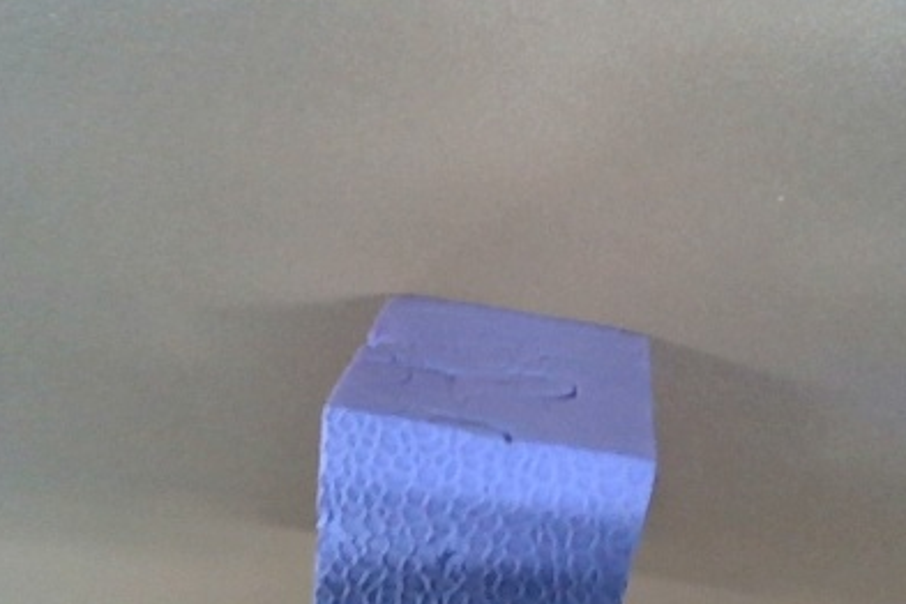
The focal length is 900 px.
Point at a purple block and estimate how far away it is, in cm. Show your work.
Position in the image: (485, 510)
Edge pixels: (319, 471), (641, 529)
Size in the image = sqrt((641 - 319)^2 + (529 - 471)^2) = 327 px
True size: about 5.7 cm
Distance = focal length * true size / size in the image = 900 * 5.7 / 327 = 15.7 cm
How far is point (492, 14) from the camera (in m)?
0.18
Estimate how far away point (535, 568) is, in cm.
16.1
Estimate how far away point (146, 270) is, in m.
0.21
